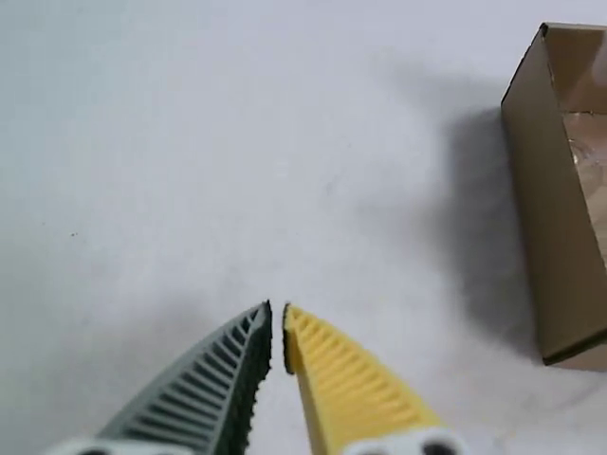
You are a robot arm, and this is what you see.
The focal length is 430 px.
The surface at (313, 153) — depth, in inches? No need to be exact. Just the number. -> 9
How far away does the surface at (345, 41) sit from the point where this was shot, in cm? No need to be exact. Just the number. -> 27
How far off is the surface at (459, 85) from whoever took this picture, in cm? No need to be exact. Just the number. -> 25
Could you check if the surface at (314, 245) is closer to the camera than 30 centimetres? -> Yes
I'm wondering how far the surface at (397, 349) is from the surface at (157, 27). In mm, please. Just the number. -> 258
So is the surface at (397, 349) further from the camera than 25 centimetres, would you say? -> No
